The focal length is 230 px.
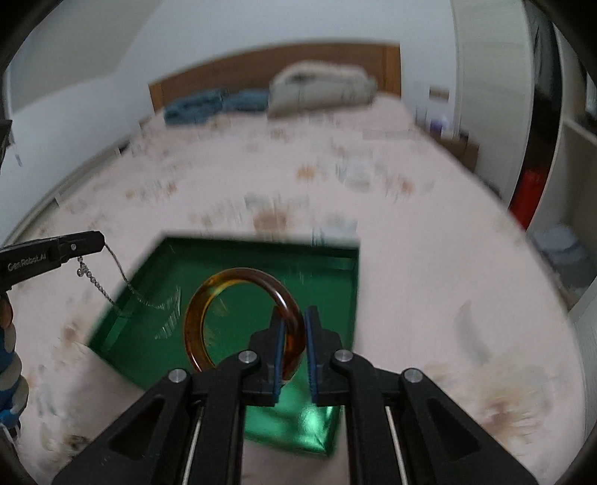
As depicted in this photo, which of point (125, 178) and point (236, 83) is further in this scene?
point (236, 83)

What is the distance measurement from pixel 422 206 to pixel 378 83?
1.265 meters

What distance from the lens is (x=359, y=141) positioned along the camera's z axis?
644 mm

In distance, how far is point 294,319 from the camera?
10.7 cm

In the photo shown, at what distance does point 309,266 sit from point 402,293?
0.376 ft

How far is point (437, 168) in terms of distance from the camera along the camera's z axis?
482 millimetres

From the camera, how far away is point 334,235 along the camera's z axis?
1.025 feet

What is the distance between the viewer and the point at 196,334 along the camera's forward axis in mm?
121

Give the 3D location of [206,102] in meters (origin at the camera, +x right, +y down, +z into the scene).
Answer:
(-0.511, -0.856, 1.047)

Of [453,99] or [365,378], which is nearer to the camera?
[365,378]

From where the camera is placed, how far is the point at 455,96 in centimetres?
104.8

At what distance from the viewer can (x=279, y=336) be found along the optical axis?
94 millimetres

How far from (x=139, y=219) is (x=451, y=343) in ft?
1.927

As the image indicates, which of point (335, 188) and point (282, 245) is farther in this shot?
point (335, 188)

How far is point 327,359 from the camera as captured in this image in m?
0.079

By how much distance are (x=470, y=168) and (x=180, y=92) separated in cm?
206.9

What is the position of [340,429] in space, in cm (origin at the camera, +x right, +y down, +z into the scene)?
(3.4, 13.4, 13.2)
